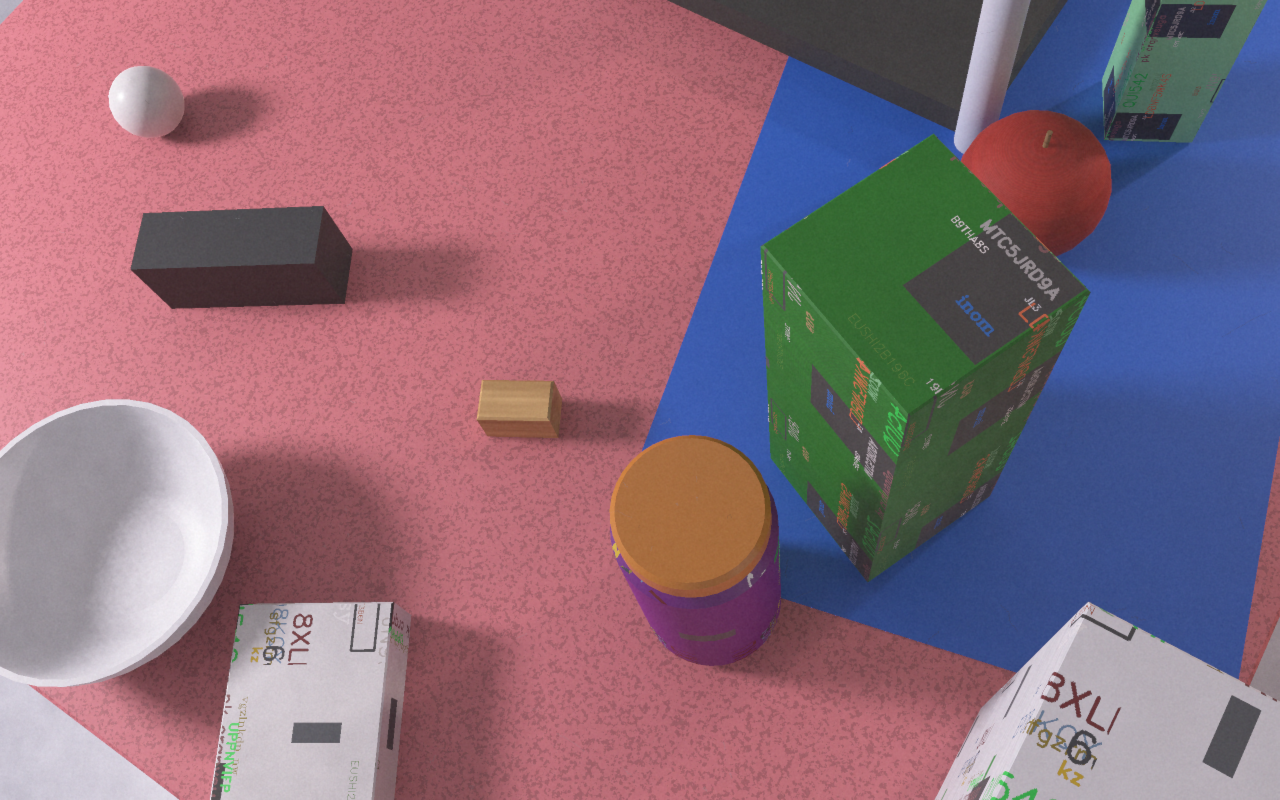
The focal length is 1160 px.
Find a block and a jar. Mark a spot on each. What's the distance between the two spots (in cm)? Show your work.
Block: at (519, 408), depth ~ 55.3 cm
Jar: at (699, 547), depth ~ 39.9 cm
Gap across the image ~ 9.1 cm
Depth gap = 55.3 - 39.9 = 15.4 cm
Straight-line distance = sqrt(gap across the image**2 + depth gap**2) = sqrt(9.1**2 + 15.4**2) = 17.9 cm
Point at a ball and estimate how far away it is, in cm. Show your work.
Position in the image: (146, 101)
Edges: (147, 66), (147, 137)
Span in the image = 137 - 66 = 71 px
Actual span ~ 3.9 cm
Distance from the camera = focal length * actual span / span in the image = 1160 * 3.9 / 71 = 63.7 cm
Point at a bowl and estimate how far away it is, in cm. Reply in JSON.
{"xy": [106, 541], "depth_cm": 57.4}
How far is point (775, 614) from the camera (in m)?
0.500
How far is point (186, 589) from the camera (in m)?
0.558
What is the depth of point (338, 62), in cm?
68.2
